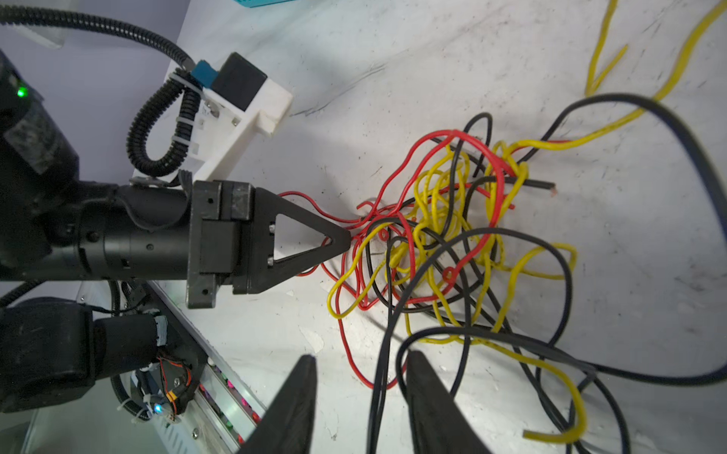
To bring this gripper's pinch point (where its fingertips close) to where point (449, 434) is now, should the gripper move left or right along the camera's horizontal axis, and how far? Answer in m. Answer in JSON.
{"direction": "right", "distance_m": 0.022}

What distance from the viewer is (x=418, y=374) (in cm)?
7.9

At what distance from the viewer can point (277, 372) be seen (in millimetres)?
240

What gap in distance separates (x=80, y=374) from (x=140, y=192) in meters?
0.21

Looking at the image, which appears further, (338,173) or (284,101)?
(338,173)

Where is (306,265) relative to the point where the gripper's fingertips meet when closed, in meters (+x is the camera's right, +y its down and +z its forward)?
(-0.038, -0.019, 0.094)

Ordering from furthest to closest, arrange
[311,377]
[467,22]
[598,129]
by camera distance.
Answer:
[467,22], [598,129], [311,377]

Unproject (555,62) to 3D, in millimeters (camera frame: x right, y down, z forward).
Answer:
(131, -98, 170)

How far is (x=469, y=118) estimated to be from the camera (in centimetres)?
19.1

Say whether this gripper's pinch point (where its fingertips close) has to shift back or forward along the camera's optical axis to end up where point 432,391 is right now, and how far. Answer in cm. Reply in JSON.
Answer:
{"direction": "back", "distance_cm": 2.3}

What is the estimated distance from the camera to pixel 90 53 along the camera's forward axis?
1.373 feet

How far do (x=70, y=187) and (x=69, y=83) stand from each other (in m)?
0.46

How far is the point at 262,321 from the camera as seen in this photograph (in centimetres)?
25.9

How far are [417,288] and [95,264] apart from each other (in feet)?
0.63

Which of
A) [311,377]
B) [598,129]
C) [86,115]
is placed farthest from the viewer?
[86,115]

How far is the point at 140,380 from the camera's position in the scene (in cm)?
34.9

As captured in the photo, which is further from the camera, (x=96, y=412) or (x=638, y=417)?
(x=96, y=412)

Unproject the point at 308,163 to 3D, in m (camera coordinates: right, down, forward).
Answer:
(-0.053, -0.054, 0.263)

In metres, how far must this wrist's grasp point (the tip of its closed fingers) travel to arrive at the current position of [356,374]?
0.12

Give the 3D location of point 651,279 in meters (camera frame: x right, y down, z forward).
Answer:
(0.154, 0.030, 0.134)

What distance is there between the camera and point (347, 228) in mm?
222

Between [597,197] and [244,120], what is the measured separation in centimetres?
21.8

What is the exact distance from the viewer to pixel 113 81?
449mm

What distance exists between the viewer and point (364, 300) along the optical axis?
8.14 inches

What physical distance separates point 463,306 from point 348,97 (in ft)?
0.66

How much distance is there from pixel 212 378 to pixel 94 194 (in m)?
0.23
